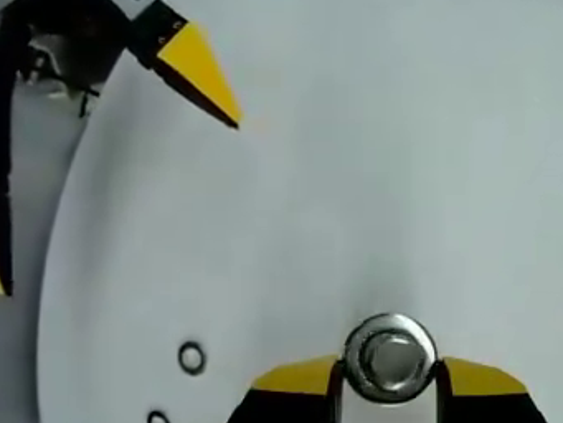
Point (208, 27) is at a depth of 278 mm.
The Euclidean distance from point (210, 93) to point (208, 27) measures 181 mm.
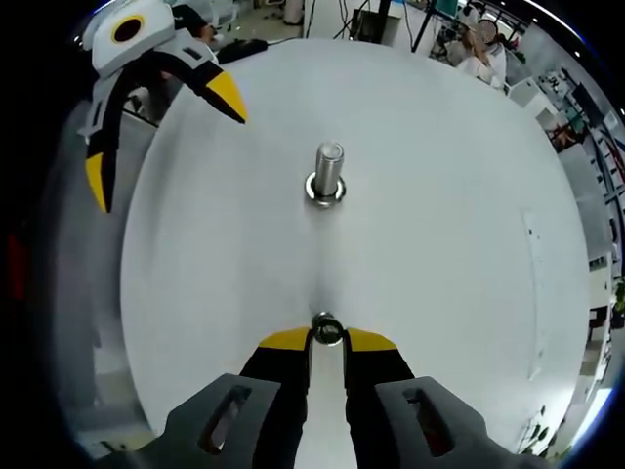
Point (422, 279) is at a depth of 177 mm.
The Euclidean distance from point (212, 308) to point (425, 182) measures 253 mm.
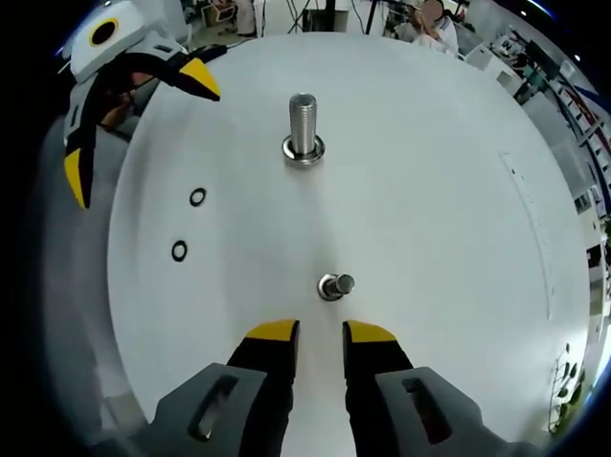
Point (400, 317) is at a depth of 134 mm.
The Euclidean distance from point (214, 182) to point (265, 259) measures 91 mm.
